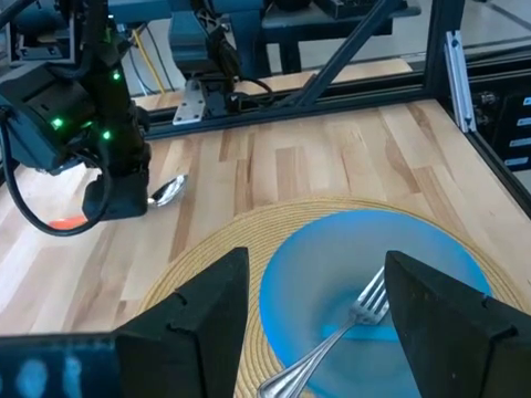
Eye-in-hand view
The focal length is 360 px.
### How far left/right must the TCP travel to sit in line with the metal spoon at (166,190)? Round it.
left: 7in

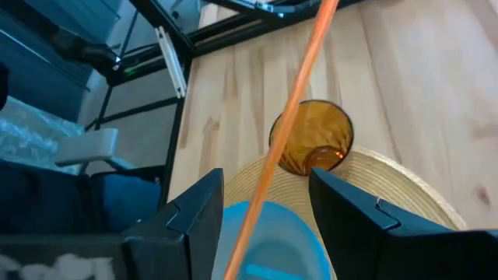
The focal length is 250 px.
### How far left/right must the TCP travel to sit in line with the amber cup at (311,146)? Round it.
right: 3in

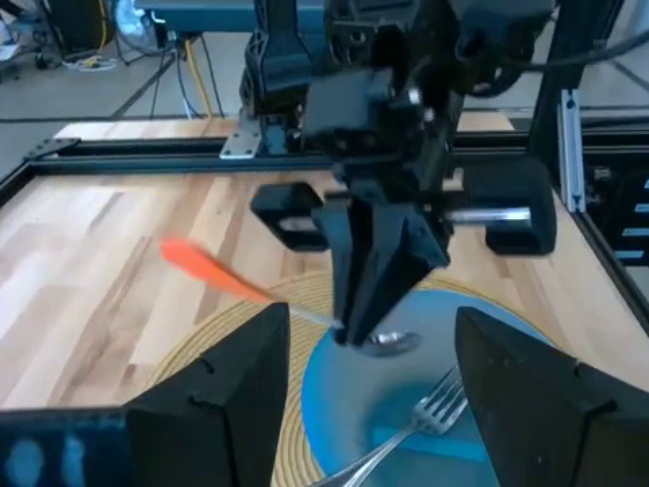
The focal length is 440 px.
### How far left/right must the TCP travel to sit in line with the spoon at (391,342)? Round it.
right: 1in

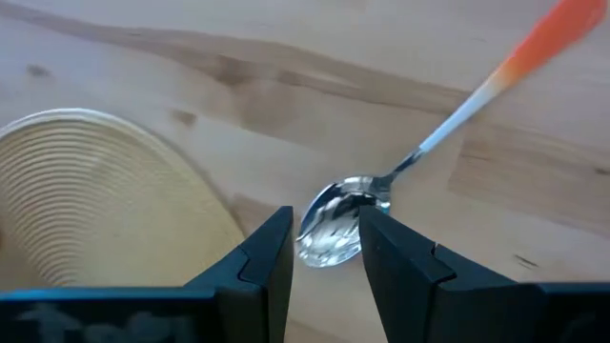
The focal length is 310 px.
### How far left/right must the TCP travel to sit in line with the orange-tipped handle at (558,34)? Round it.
right: 5in

